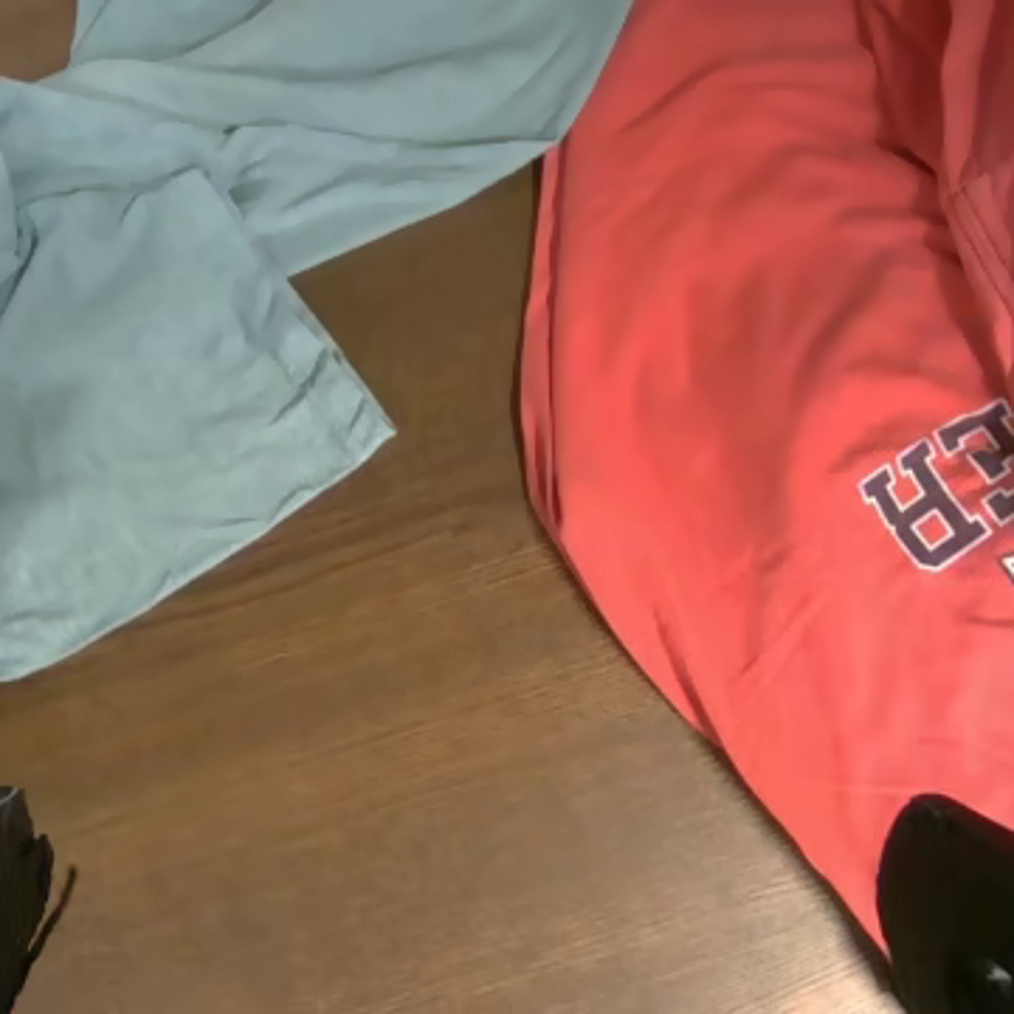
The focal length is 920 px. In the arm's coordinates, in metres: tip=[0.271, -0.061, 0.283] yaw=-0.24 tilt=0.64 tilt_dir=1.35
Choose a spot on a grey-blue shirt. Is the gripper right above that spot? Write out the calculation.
Grey-blue shirt: at (49, 395)
Going straight down, the gripper lands at: (473, 732)
Error right in the picture ≈ -0.195 m
Error up in the picture ≈ 0.147 m
Picture right, in the arm's axes = (cos(yaw), sin(yaw)) = (cos(-0.24), sin(-0.24)) = (0.971, -0.238)
Picture up, in the arm's axes = (-sin(yaw), cos(yaw)) = (0.238, 0.971)
Move = error right × picture right + error up × picture up = -0.195 × (0.971, -0.238) + 0.147 × (0.238, 0.971) = (-0.154, 0.189) m
Target = tip + move = (0.271, -0.061) + (-0.154, 0.189) = (0.117, 0.128) m
Distance to move = √((-0.154)² + 0.189²) = 0.244 m
Lined up (within 0.02 m)? 0.244 ≥ 0.02, so no
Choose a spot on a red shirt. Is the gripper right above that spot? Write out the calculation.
Red shirt: at (891, 367)
Going straight down, the gripper lands at: (473, 732)
Error right in the picture ≈ 0.178 m
Error up in the picture ≈ 0.153 m
Picture right, in the arm's axes = (cos(yaw), sin(yaw)) = (cos(-0.24), sin(-0.24)) = (0.971, -0.238)
Picture up, in the arm's axes = (-sin(yaw), cos(yaw)) = (0.238, 0.971)
Move = error right × picture right + error up × picture up = 0.178 × (0.971, -0.238) + 0.153 × (0.238, 0.971) = (0.209, 0.106) m
Target = tip + move = (0.271, -0.061) + (0.209, 0.106) = (0.480, 0.045) m
Distance to move = √(0.209² + 0.106²) = 0.234 m
Lined up (within 0.02 m)? 0.234 ≥ 0.02, so no
